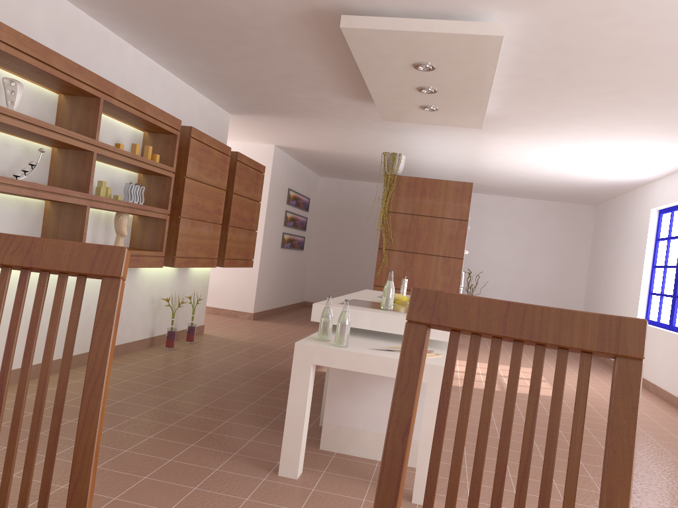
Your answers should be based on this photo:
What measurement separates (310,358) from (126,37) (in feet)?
9.91

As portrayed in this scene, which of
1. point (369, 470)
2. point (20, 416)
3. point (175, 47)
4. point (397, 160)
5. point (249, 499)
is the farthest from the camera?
point (397, 160)

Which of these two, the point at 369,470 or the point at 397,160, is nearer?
the point at 369,470

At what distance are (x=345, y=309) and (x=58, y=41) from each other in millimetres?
2619

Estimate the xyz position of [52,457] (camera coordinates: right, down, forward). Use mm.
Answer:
(-472, 336, 969)

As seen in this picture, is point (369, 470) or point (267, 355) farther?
point (267, 355)

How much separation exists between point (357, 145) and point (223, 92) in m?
2.27

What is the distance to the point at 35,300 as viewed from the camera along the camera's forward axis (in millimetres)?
1001

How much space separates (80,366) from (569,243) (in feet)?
28.0

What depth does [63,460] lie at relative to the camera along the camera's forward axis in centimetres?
268

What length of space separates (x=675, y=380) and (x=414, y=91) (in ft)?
13.5

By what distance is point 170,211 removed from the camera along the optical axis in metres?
4.96

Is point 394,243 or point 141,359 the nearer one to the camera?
point 141,359

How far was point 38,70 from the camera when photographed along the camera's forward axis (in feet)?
10.4

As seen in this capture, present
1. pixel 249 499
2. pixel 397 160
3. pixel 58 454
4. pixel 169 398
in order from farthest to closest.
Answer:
1. pixel 397 160
2. pixel 169 398
3. pixel 58 454
4. pixel 249 499

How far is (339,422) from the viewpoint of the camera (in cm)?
325

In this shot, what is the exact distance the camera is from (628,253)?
26.6 feet

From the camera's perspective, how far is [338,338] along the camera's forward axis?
285 cm

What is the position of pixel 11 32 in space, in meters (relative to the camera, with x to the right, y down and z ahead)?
(-1.62, -1.10, 2.91)

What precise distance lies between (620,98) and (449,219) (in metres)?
2.17

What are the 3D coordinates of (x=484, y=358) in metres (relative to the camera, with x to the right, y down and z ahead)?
(1.85, 1.33, 7.45)

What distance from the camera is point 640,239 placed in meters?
7.64

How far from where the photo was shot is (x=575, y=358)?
28.4 ft
